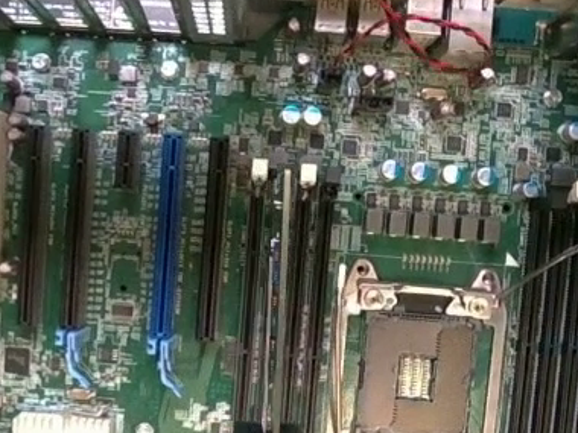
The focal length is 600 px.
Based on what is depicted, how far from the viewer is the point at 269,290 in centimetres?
26.6

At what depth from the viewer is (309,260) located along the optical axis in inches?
10.66

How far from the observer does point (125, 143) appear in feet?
0.845

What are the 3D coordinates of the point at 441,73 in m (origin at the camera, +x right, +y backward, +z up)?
(0.067, -0.281, 0.063)

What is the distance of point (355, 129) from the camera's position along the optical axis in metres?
0.277

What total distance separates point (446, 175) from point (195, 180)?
11.0 centimetres

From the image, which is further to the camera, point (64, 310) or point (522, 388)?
point (522, 388)

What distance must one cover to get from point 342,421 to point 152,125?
159 millimetres

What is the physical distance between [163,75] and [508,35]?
0.151 m

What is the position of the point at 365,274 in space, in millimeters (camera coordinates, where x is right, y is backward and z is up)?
(34, -273, -26)

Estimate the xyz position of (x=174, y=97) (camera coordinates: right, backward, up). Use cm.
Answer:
(-5.2, -27.1, 5.3)

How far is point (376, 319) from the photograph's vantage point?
271mm

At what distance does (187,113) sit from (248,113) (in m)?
0.027

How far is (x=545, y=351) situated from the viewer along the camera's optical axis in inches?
10.78

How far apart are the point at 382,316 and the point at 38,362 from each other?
0.158m

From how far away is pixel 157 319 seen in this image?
25.6cm

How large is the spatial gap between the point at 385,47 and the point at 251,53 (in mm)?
59

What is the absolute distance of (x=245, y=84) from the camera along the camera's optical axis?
27.4 cm

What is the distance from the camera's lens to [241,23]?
0.830 ft

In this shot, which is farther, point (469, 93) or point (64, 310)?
point (469, 93)
